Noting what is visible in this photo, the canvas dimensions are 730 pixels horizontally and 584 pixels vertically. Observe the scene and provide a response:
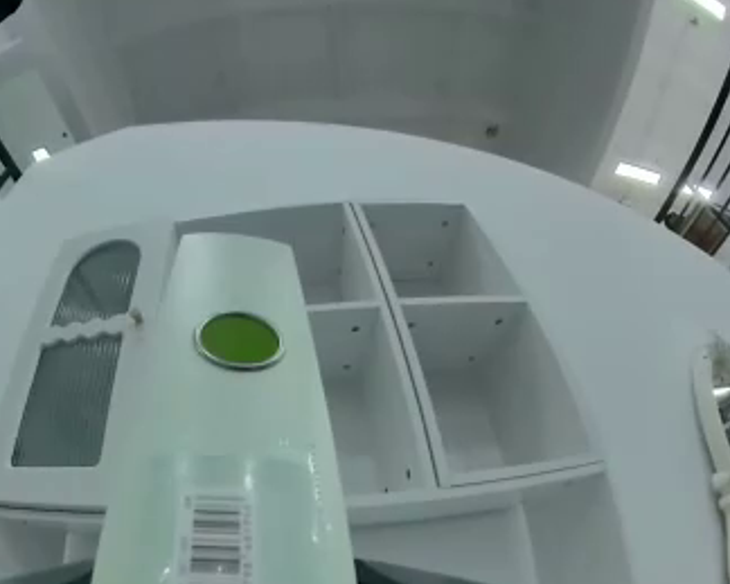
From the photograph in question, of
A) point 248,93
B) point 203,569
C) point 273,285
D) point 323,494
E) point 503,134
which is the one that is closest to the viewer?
point 203,569

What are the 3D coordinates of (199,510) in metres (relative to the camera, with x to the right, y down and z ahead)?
(-0.039, 0.055, 0.067)

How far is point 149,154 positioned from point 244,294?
2061 mm

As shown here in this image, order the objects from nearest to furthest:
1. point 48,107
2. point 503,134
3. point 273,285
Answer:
point 273,285, point 48,107, point 503,134

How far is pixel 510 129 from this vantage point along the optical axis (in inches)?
215.41

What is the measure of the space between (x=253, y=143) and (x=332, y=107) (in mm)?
3550

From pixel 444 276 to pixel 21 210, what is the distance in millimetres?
2160

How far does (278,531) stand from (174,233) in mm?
784

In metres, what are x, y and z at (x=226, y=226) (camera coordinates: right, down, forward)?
(-0.311, -0.165, 0.772)

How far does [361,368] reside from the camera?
0.733 metres

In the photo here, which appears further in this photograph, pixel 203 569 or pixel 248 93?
pixel 248 93

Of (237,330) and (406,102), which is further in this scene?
(406,102)

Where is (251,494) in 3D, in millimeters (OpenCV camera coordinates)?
(-28, 55, 78)

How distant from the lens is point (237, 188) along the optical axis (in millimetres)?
1377

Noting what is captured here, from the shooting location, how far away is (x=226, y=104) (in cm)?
433.3

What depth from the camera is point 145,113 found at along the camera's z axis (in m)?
4.000

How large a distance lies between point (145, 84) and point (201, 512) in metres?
5.415

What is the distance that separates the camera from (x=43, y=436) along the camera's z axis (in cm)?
32.7

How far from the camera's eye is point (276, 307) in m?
0.142

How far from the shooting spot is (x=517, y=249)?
1.254 m

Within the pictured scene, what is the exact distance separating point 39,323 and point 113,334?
0.201 m

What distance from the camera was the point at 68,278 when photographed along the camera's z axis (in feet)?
1.839
